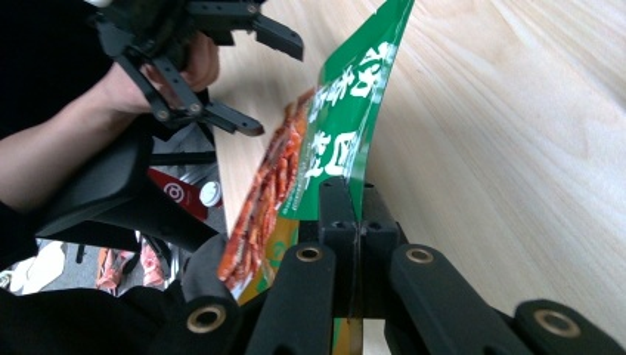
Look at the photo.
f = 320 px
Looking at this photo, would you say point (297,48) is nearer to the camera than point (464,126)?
No

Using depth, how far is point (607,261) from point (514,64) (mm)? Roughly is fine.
Close to 122 millimetres.

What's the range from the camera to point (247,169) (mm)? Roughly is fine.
Around 294 millimetres.

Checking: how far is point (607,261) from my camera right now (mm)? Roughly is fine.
Depth: 143 millimetres.

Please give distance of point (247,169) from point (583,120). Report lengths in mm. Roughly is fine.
My estimate is 240 millimetres.

